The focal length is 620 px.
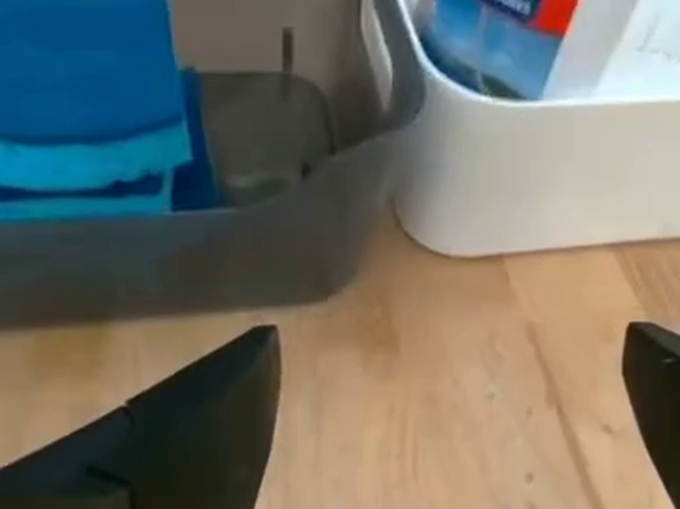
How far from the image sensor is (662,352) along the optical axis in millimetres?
90

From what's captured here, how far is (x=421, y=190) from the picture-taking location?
21.0 cm

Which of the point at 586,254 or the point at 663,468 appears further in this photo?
the point at 586,254

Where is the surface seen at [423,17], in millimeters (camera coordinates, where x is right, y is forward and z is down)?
(26, 183, -72)

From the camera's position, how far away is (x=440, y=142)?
0.610 feet

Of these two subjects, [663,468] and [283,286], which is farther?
[283,286]

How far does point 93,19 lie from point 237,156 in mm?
84

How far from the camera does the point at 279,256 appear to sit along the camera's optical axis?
0.612 ft

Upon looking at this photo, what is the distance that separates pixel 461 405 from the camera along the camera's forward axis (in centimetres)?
19.7

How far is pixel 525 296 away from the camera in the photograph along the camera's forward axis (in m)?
0.23

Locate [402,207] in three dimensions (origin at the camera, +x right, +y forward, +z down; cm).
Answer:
(2.4, 23.0, -1.8)

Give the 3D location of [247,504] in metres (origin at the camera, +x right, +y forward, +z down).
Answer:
(-0.013, 0.092, 0.037)

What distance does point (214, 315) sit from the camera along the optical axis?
211 mm

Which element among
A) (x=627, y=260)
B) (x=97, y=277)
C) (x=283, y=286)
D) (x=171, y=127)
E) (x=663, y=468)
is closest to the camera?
(x=663, y=468)

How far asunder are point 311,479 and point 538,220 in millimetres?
118

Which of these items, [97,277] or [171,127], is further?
[97,277]

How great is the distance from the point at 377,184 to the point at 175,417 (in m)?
0.11

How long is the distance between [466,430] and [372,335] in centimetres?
4.4

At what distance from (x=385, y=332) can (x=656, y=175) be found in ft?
0.36

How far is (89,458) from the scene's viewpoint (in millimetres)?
65

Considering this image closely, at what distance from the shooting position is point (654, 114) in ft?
0.57

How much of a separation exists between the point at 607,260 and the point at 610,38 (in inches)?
4.18

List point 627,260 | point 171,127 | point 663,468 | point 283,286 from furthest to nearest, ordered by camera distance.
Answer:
point 627,260
point 283,286
point 171,127
point 663,468
